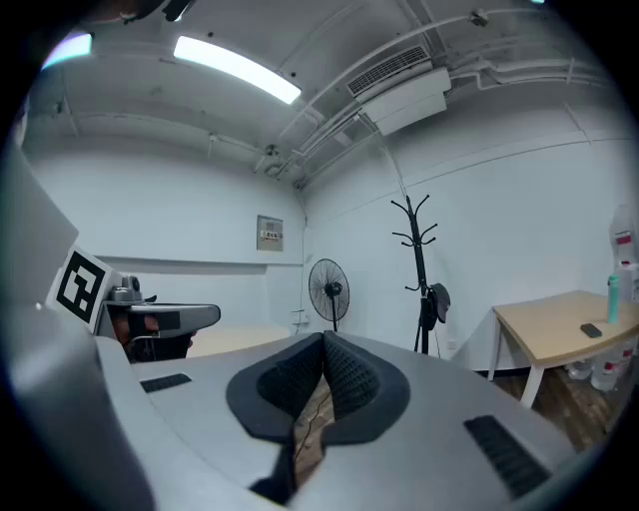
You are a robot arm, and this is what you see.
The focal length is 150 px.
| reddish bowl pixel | not found |
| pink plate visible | no |
